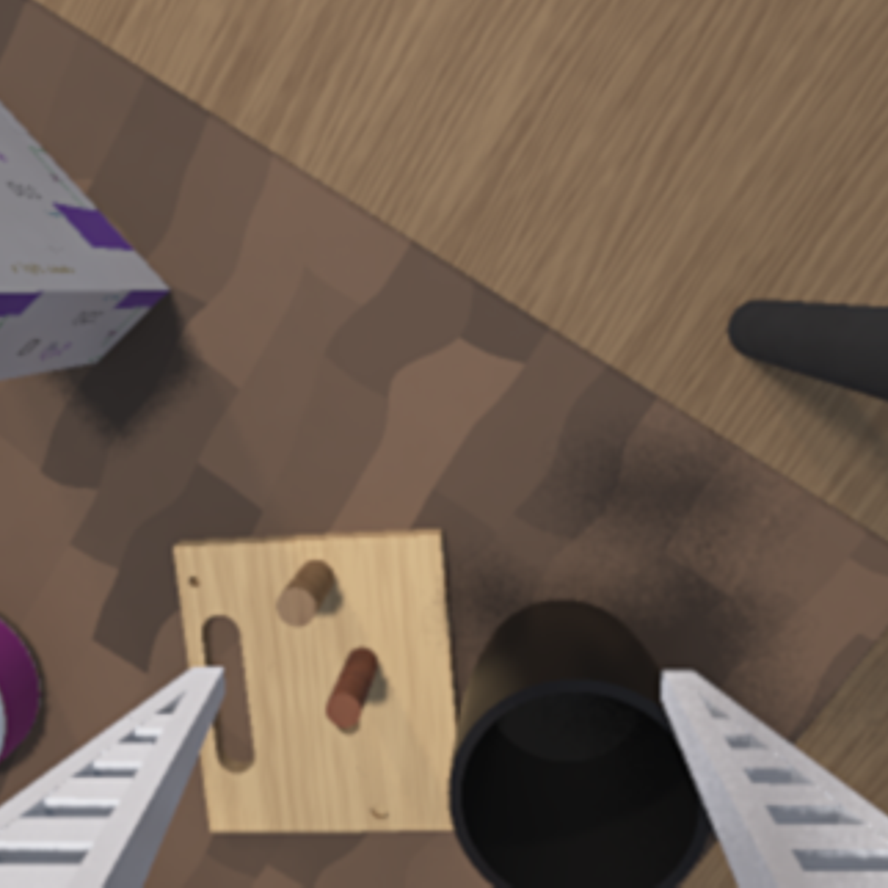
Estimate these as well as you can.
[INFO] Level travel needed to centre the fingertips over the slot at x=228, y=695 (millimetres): 179
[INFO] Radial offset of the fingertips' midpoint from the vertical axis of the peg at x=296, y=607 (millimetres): 106
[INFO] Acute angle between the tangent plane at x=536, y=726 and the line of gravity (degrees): 90
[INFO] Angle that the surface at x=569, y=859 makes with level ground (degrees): 88
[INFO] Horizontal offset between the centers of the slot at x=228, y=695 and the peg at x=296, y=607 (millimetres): 74
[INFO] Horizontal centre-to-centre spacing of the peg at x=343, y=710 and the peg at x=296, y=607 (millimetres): 45
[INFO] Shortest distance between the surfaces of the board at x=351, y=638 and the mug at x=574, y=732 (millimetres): 10
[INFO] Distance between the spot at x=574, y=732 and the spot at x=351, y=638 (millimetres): 110
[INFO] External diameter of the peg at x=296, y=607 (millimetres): 17
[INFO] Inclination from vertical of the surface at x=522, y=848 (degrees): 1
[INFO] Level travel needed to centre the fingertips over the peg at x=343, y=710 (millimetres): 126
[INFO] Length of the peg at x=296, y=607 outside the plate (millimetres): 33
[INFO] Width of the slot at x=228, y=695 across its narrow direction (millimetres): 19
